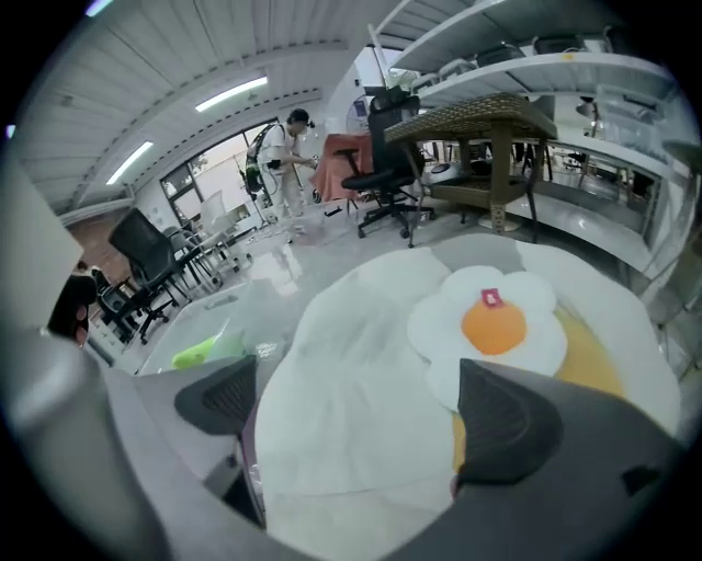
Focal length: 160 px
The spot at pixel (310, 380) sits 287 millimeters from the camera.
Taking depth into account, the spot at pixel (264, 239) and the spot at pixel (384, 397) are 2778 millimeters apart.
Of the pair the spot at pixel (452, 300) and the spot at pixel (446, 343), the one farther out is the spot at pixel (452, 300).
